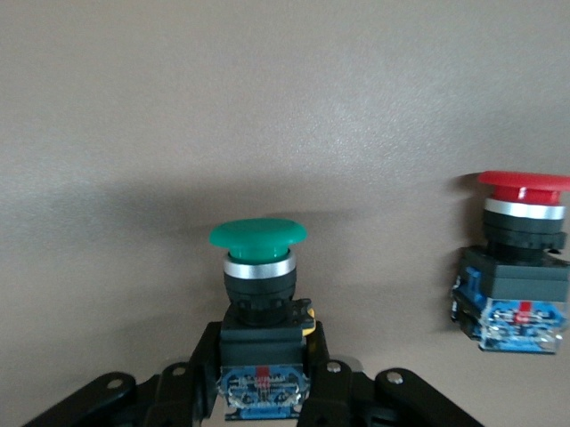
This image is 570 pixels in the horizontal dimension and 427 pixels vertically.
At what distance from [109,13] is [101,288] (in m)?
0.127

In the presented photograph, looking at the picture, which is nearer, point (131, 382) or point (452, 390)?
point (131, 382)

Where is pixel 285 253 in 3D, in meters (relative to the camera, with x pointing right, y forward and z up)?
(-0.001, 0.134, -0.015)

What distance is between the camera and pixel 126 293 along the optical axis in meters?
0.169

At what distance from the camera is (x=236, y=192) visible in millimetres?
163

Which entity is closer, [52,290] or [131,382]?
[131,382]

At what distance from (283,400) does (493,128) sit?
152mm

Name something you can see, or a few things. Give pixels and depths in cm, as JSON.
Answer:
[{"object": "red button", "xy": [522, 267], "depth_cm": 14.1}, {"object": "green button", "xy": [258, 294], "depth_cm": 12.9}]

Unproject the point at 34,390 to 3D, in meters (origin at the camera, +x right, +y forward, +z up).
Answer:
(-0.129, 0.175, -0.090)

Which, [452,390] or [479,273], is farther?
[452,390]

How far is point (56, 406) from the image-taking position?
9.8cm

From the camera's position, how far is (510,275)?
0.465 feet

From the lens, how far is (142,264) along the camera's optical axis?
0.167 m

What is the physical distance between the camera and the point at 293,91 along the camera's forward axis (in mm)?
157

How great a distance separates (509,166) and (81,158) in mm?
202

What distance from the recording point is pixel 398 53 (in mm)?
155

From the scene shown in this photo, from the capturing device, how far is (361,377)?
119mm

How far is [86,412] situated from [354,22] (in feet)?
0.574
